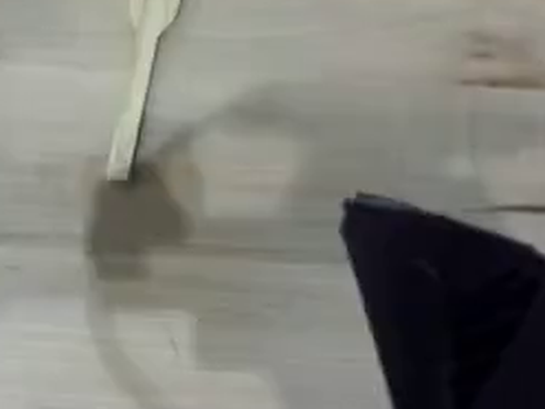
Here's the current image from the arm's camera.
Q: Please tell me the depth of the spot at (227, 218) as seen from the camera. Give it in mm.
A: 397 millimetres
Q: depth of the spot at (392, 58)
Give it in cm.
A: 40.0 centimetres
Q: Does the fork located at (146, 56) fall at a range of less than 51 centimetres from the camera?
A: Yes
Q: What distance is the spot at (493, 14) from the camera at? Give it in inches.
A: 15.9 inches
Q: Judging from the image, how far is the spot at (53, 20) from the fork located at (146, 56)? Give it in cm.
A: 5.0 centimetres
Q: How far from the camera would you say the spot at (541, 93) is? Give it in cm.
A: 40.8 centimetres
